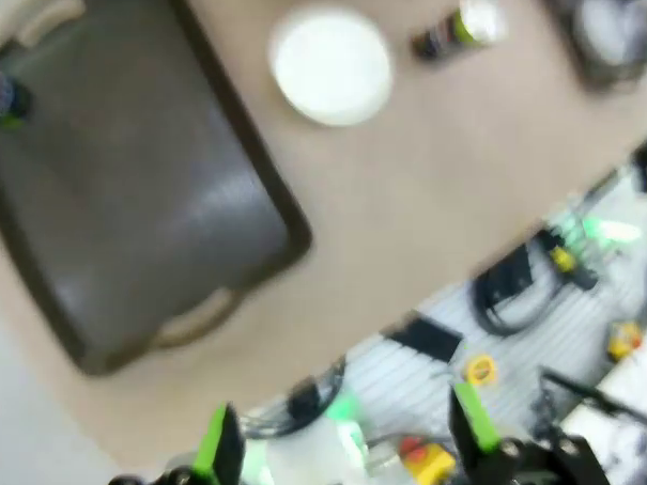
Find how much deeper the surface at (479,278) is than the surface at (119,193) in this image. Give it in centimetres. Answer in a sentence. The offset in depth of the surface at (479,278) relative to the surface at (119,193) is 29.0 centimeters.
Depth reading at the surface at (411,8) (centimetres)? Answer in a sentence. The picture puts the surface at (411,8) at a depth of 40.1 centimeters.
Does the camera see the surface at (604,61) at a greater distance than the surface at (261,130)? Yes.
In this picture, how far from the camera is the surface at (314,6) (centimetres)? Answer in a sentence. The distance from the camera to the surface at (314,6) is 37.7 centimeters.
